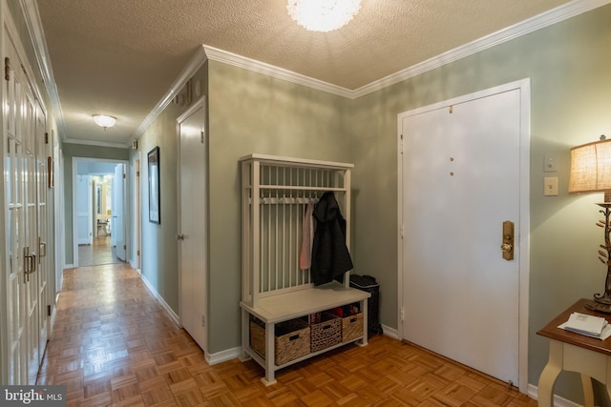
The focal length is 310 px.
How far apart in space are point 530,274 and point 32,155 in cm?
316

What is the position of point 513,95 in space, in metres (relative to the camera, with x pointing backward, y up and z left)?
(-2.00, 0.69, -1.33)

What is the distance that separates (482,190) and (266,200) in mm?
1567

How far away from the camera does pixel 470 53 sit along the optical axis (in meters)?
2.23

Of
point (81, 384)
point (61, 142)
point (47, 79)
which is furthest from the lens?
point (61, 142)

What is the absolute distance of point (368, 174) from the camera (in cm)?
301

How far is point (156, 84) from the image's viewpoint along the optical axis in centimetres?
300

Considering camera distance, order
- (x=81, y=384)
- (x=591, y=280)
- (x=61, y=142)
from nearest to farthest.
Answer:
(x=591, y=280) → (x=81, y=384) → (x=61, y=142)

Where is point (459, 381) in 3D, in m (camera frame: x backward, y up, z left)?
(-2.12, -1.21, -1.04)

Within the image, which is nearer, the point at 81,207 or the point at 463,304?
the point at 463,304

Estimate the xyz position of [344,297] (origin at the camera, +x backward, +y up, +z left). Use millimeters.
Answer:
(-2535, -765, -313)

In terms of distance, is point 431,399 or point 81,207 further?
point 81,207

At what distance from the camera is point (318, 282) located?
2729 mm

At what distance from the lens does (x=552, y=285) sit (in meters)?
1.86

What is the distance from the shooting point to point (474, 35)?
2.10 meters

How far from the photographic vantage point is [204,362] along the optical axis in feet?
7.88

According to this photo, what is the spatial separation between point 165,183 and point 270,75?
1.79 meters

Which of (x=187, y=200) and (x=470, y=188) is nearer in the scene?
(x=470, y=188)

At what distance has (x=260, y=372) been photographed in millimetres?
2264

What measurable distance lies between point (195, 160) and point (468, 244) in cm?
224

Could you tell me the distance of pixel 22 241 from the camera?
1.60m

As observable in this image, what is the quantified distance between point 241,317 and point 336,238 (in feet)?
3.30

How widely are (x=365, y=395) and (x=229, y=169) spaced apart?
6.02 feet
